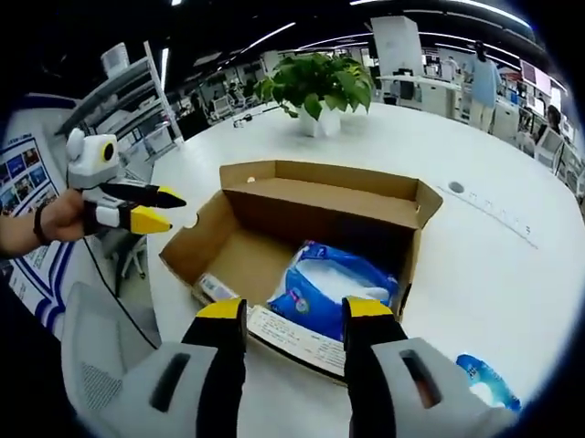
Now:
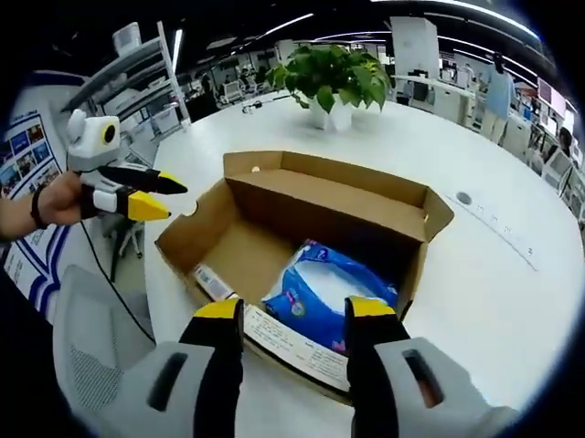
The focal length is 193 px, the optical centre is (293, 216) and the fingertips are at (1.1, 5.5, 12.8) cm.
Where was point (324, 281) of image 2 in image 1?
[325, 277]
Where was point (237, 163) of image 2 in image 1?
[233, 175]
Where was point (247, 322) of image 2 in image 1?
[253, 321]
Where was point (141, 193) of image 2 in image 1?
[142, 208]
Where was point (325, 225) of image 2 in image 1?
[322, 225]
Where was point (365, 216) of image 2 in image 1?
[359, 212]
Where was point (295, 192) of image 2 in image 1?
[291, 196]
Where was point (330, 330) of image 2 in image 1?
[335, 323]
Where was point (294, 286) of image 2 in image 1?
[297, 284]
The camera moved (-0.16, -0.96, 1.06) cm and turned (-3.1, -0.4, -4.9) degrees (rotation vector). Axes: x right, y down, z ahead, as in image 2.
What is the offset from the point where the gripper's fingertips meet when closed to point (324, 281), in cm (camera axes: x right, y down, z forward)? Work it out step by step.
Same point in image 1: (325, 277)
Lens distortion: small
With the camera's turn undone = (325, 277) rotated by (3.1, 0.4, 4.9) degrees = (321, 268)
Parallax in y = 268 - 281 = -13 px
Pixels from centre = 268 - 216 = 52 px
Depth = (focal length · move down - pixels from centre · move ahead) / parallax = (193 · (-0.96) - 52 · 1.06) / (-13) = (-185.28 - 55.12) / (-13) = -240.4 / (-13) = 18.5 cm
Right of the camera ≈ 3.1 cm
Down from the camera ≈ 6.5 cm
Offset = (right, down, depth) - fingertips = (3.1, 6.5, 18.5) - (1.1, 5.5, 12.8) = (2.0, 1.0, 5.7) cm
Would the fingertips close on that exact spot? no
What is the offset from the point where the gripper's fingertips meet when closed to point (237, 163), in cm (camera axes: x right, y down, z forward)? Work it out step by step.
Same point in image 1: (233, 175)
Lens distortion: small
With the camera's turn undone = (233, 175) rotated by (3.1, 0.4, 4.9) degrees = (238, 159)
Parallax in y = 159 - 163 = -4 px, too small to triangulate
Depth ≈ 30.6 cm
Right of the camera ≈ -9.4 cm
Down from the camera ≈ -8.8 cm
Offset = (right, down, depth) - fingertips = (-9.4, -8.8, 30.6) - (1.1, 5.5, 12.8) = (-10.5, -14.3, 17.8) cm
Would the fingertips close on that exact spot? no
